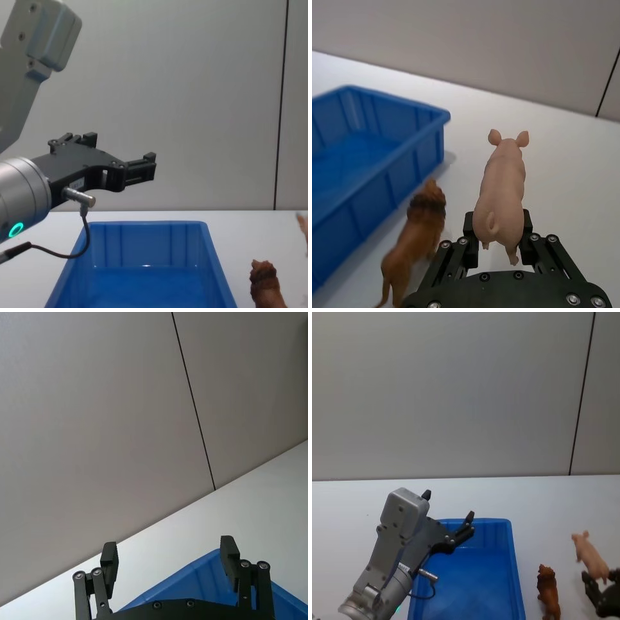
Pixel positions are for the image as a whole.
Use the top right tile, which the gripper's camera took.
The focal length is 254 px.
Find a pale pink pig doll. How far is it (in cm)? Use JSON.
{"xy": [503, 182], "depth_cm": 16.2}
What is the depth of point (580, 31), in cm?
44.9
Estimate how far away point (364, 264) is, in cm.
22.9
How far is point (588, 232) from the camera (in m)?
0.28
